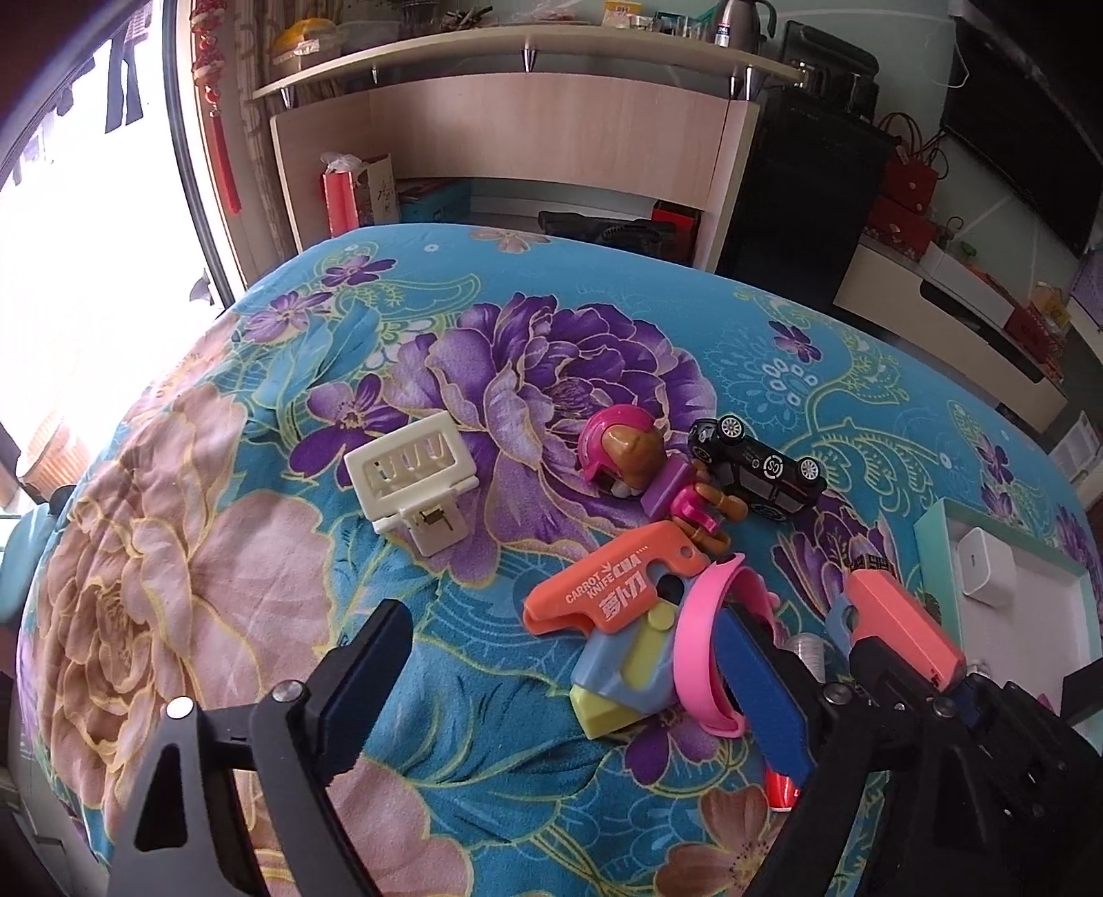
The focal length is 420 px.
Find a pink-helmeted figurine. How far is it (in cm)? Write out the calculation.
Pixel: (622, 452)
Opposite edges: (584, 426), (739, 520)
Size in the image = sqrt((739 - 584)**2 + (520 - 426)**2) = 181 px
True size ~ 7.7 cm
Depth = focal length * true size / size in the image = 420 * 7.7 / 181 = 17.9 cm
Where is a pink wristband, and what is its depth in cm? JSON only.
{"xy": [698, 683], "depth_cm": 11.9}
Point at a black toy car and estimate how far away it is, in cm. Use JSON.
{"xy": [775, 484], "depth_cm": 17.6}
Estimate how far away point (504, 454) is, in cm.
20.3
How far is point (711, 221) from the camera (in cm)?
85.0
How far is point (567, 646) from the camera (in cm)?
15.4
